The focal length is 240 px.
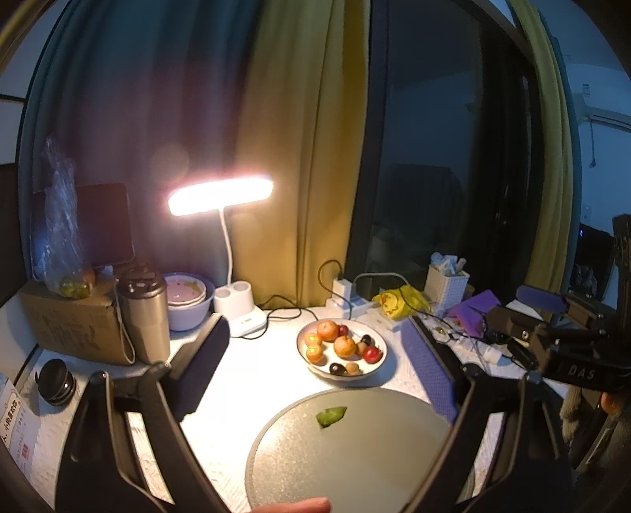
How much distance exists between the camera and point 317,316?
0.590m

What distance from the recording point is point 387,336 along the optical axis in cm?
52.2

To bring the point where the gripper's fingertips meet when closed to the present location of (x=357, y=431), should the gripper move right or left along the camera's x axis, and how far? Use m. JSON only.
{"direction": "right", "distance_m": 0.064}

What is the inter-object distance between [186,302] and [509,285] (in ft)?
4.148

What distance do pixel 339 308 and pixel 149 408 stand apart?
556 mm

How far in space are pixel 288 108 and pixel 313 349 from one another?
445 millimetres

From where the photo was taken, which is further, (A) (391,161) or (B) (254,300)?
(A) (391,161)

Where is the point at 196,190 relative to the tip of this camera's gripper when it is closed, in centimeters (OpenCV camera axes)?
(-15.7, -12.2, 15.8)

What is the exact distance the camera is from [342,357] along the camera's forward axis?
1.442ft

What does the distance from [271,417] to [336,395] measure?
0.115 m

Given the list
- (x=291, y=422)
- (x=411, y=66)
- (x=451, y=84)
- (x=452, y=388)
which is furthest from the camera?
(x=451, y=84)

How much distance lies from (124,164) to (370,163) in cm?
59.9

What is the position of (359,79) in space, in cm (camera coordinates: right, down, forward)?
(9.1, -35.0, 38.2)

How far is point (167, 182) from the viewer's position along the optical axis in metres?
0.429

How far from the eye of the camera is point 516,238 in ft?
2.696

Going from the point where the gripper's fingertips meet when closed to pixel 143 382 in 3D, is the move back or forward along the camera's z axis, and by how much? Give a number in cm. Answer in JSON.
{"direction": "back", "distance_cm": 7.2}

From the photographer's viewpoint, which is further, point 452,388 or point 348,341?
point 348,341

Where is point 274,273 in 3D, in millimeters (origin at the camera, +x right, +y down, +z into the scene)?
(-92, 42, 557)

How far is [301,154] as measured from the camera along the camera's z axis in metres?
0.434

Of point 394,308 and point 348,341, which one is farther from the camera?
point 394,308

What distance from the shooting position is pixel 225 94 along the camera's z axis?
0.388m

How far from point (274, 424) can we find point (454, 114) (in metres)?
1.078

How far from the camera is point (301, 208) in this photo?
51.5 cm

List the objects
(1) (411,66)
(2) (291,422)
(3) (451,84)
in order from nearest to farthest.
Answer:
1. (2) (291,422)
2. (1) (411,66)
3. (3) (451,84)

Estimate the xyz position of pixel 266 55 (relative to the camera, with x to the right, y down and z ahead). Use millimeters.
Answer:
(-90, -380, 336)

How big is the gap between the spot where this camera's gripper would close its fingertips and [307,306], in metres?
0.505

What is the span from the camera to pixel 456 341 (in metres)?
0.485
